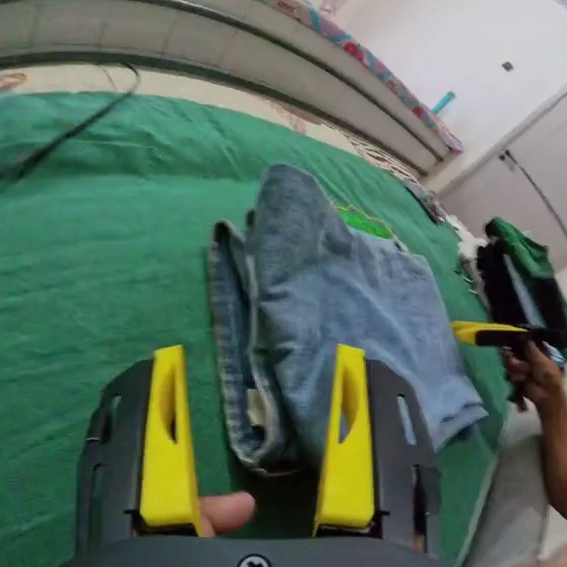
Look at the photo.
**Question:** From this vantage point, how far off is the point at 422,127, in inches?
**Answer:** 87.5 inches

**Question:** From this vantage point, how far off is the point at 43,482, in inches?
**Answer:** 4.3 inches

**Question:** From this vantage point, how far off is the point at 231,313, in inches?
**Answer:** 10.4 inches

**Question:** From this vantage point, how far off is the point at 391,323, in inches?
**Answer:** 13.5 inches

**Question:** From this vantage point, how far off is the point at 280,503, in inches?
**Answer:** 7.3 inches

